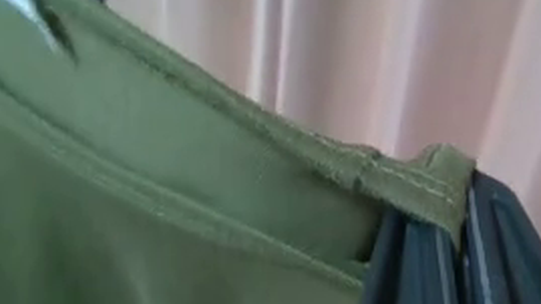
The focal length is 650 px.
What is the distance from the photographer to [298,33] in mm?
846

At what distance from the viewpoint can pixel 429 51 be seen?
0.741m

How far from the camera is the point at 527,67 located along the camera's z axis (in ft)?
2.177

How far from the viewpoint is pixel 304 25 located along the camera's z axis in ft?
2.722

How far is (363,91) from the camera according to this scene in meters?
0.828

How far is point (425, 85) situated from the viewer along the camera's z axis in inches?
30.10

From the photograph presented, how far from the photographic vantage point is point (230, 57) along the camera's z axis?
36.46 inches
